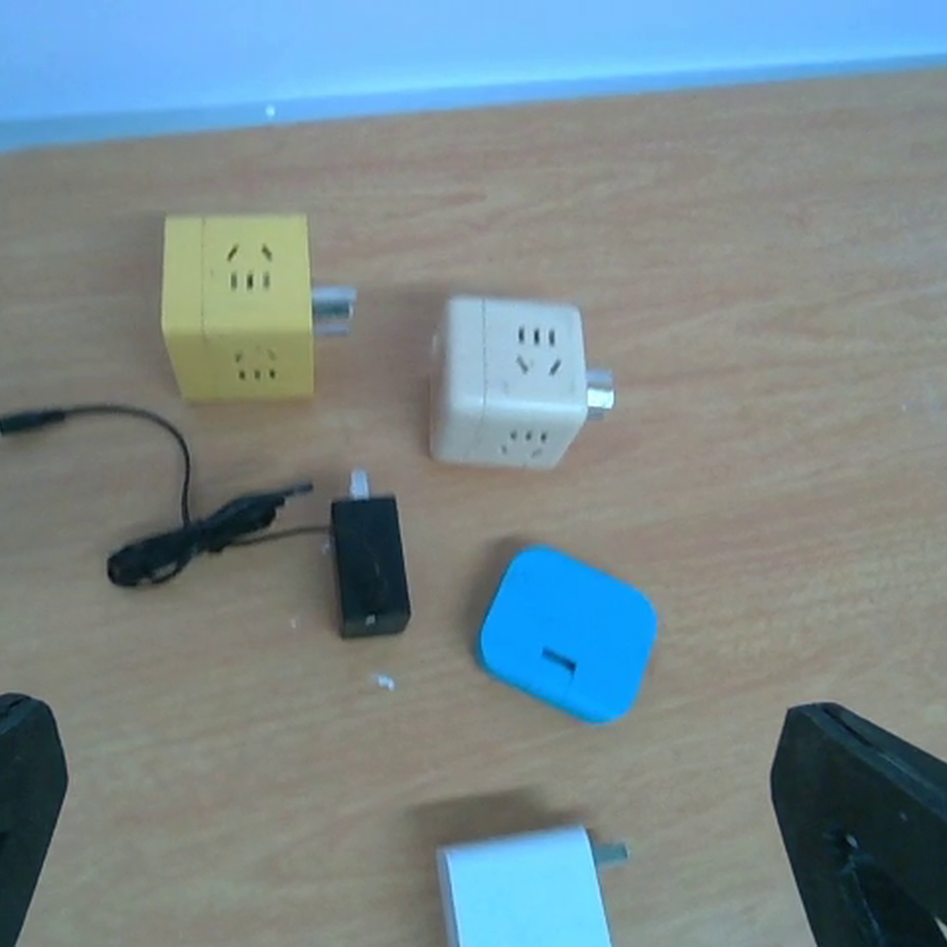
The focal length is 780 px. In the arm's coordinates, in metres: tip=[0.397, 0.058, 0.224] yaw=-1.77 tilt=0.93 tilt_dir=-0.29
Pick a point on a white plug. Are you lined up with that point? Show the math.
White plug: pixel (523, 892)
Going straight down, the gripper lands at: (352, 817)
Gap right in the picture ≈ 0.057 m
Gap up in the picture ≈ -0.023 m
Picture right, in the arm's axes = (cos(yaw), sin(yaw)) = (cos(-1.77), sin(-1.77)) = (-0.198, -0.980)
Picture up, in the arm's axes = (-sin(yaw), cos(yaw)) = (0.980, -0.198)
Move = gap right * picture right + gap up * picture up = 0.057 * (-0.198, -0.980) + (-0.023) * (0.980, -0.198) = (-0.034, -0.051) m
New position = tip + move = (0.397, 0.058) + (-0.034, -0.051) = (0.363, 0.007) m
Length of the move = sqrt((-0.034)^2 + (-0.051)^2) = 0.061 m
Lined up (within 0.02 m)? 0.061 >= 0.02, so no
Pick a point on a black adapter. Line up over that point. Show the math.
Black adapter: pixel (371, 565)
Going straight down, the gripper lands at: (352, 817)
Gap right in the picture ≈ 0.001 m
Gap up in the picture ≈ 0.085 m
Picture right, in the arm's axes = (cos(yaw), sin(yaw)) = (cos(-1.77), sin(-1.77)) = (-0.198, -0.980)
Picture up, in the arm's axes = (-sin(yaw), cos(yaw)) = (0.980, -0.198)
Move = gap right * picture right + gap up * picture up = 0.001 * (-0.198, -0.980) + 0.085 * (0.980, -0.198) = (0.083, -0.018) m
New position = tip + move = (0.397, 0.058) + (0.083, -0.018) = (0.480, 0.040) m
Length of the move = sqrt(0.083^2 + (-0.018)^2) = 0.085 m
Already lined up (within 0.02 m)? 0.085 >= 0.02, so no
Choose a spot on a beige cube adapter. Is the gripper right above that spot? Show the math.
Beige cube adapter: pixel (509, 381)
Going straight down, the gripper lands at: (352, 817)
Gap right in the picture ≈ 0.051 m
Gap up in the picture ≈ 0.155 m
Picture right, in the arm's axes = (cos(yaw), sin(yaw)) = (cos(-1.77), sin(-1.77)) = (-0.198, -0.980)
Picture up, in the arm's axes = (-sin(yaw), cos(yaw)) = (0.980, -0.198)
Move = gap right * picture right + gap up * picture up = 0.051 * (-0.198, -0.980) + 0.155 * (0.980, -0.198) = (0.142, -0.081) m
New position = tip + move = (0.397, 0.058) + (0.142, -0.081) = (0.539, -0.023) m
Length of the move = sqrt(0.142^2 + (-0.081)^2) = 0.163 m
Lined up (within 0.02 m)? 0.163 >= 0.02, so no
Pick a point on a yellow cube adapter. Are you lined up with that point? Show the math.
Yellow cube adapter: pixel (239, 306)
Going straight down, the gripper lands at: (352, 817)
Gap right in the picture ≈ -0.056 m
Gap up in the picture ≈ 0.180 m
Picture right, in the arm's axes = (cos(yaw), sin(yaw)) = (cos(-1.77), sin(-1.77)) = (-0.198, -0.980)
Picture up, in the arm's axes = (-sin(yaw), cos(yaw)) = (0.980, -0.198)
Move = gap right * picture right + gap up * picture up = -0.056 * (-0.198, -0.980) + 0.180 * (0.980, -0.198) = (0.187, 0.019) m
New position = tip + move = (0.397, 0.058) + (0.187, 0.019) = (0.584, 0.077) m
Length of the move = sqrt(0.187^2 + 0.019^2) = 0.188 m
Lined up (within 0.02 m)? 0.188 >= 0.02, so no
